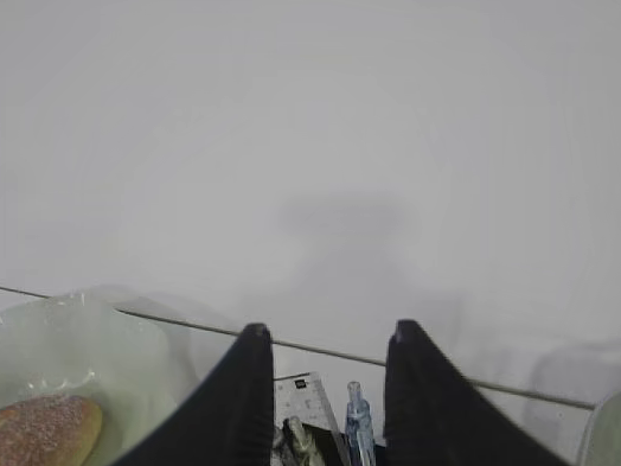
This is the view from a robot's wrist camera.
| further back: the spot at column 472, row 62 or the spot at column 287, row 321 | the spot at column 472, row 62 |
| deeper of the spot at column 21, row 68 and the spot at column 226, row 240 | the spot at column 21, row 68 |
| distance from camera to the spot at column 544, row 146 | 50 cm |
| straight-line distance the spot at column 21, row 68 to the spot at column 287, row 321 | 51 cm |
